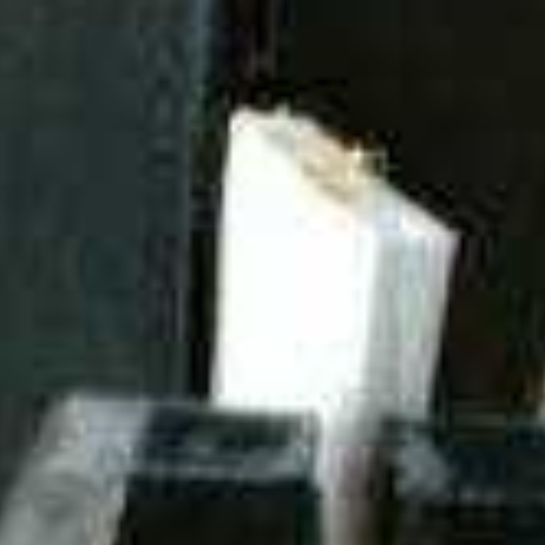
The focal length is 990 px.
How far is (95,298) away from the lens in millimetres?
119

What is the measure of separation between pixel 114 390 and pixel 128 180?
0.086ft

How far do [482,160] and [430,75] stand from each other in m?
0.011

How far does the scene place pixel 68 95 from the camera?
12.1 cm

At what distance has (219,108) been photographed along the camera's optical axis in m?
0.088

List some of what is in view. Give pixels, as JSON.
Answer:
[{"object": "white block", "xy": [318, 298]}]

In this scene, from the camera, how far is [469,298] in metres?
0.106

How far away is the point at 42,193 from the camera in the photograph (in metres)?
0.140

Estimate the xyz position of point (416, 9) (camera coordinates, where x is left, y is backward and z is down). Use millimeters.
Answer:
(-13, -91, -23)

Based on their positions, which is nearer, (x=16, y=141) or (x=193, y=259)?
(x=193, y=259)

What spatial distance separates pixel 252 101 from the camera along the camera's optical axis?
0.088m

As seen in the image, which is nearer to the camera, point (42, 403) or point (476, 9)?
point (476, 9)

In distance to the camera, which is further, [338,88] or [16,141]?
[16,141]

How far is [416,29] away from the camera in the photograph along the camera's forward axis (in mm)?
92

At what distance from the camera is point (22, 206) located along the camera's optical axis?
0.505 feet

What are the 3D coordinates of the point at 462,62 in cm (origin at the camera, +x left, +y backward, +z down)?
(-1.8, -9.5, -2.0)

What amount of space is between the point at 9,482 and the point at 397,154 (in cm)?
12.8
